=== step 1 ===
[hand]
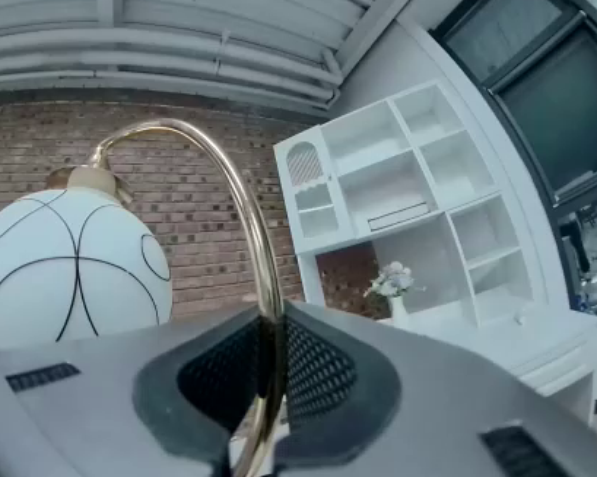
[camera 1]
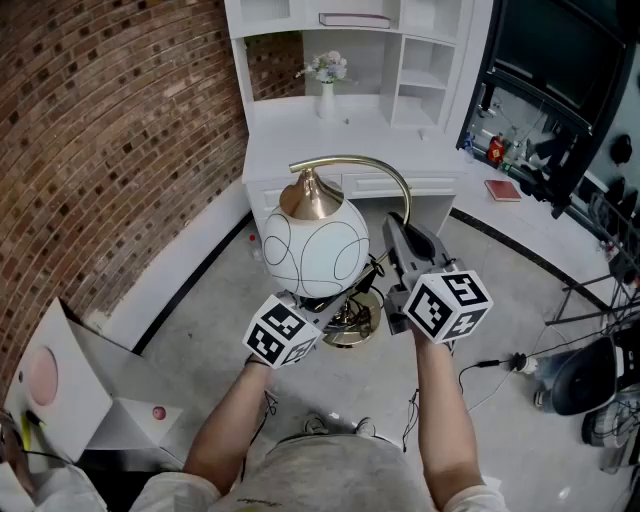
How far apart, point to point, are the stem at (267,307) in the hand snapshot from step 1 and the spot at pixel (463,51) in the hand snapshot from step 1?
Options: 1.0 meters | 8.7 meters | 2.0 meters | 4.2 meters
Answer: 2.0 meters
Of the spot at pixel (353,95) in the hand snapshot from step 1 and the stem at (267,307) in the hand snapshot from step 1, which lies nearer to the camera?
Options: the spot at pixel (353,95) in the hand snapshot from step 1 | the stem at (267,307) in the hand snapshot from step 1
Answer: the stem at (267,307) in the hand snapshot from step 1
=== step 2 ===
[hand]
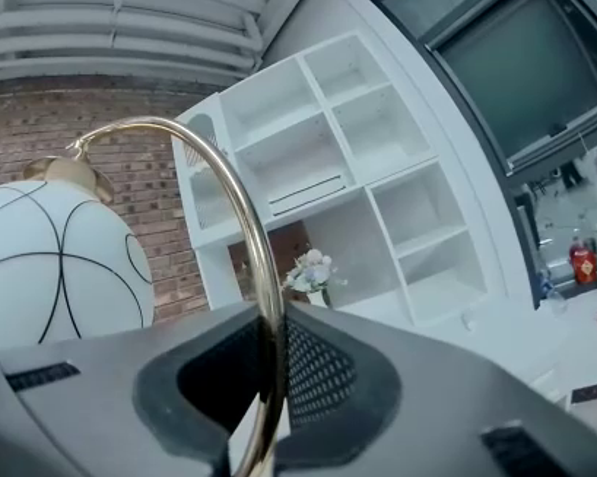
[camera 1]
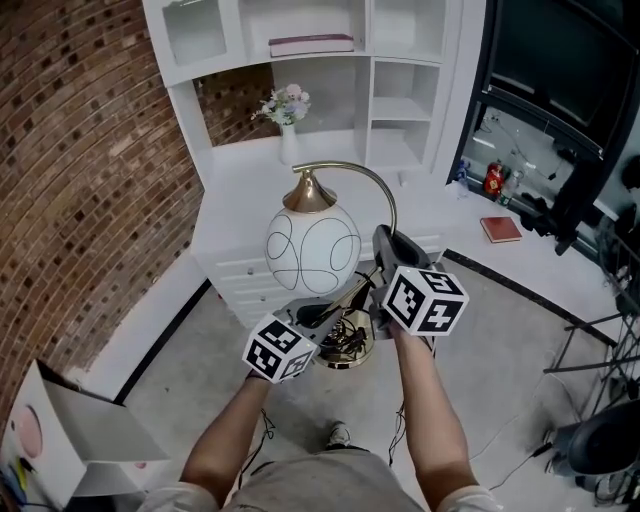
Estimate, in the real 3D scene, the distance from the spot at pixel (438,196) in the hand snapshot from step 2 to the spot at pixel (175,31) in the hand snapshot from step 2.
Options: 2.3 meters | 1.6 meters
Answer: 1.6 meters
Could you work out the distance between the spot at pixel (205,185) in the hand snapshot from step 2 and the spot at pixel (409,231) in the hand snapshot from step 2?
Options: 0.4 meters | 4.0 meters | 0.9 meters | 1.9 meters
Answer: 0.9 meters
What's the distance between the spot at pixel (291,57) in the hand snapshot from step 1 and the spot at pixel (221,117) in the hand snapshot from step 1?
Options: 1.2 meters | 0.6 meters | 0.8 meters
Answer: 0.8 meters
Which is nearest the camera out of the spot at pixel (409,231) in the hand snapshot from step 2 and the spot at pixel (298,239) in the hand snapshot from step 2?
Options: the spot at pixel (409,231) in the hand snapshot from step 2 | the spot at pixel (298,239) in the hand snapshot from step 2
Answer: the spot at pixel (409,231) in the hand snapshot from step 2
